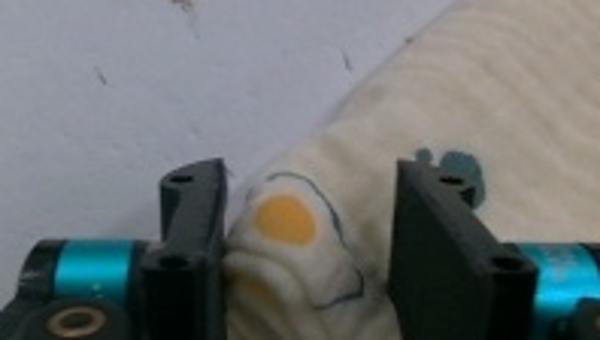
<question>Measure the straight-line distance from pixel [343, 332] to pixel [140, 162]. Measure in millimeters. Return JSON.</question>
<answer>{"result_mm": 54}</answer>
<question>More than 70 millimetres between the camera and pixel [140, 162]? Return JSON.</question>
<answer>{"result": true}</answer>
<question>Can you tell how far pixel [153, 207] is from the camera? Measure in millimeters. Return JSON.</question>
<answer>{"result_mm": 118}</answer>
<question>Find the distance between pixel [7, 220] and the camera. Measure in millimeters. Return JSON.</question>
<answer>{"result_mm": 111}</answer>
<question>Tell me the distance from the camera to pixel [37, 34]. Measure in millimeters. Return JSON.</question>
<answer>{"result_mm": 130}</answer>
<question>depth from camera for pixel [343, 332]
Measure in millimeters. Return JSON.</question>
<answer>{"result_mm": 88}</answer>
<question>Which has the lower depth value, pixel [186, 89] or pixel [246, 277]? Return JSON.</question>
<answer>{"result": "pixel [246, 277]"}</answer>
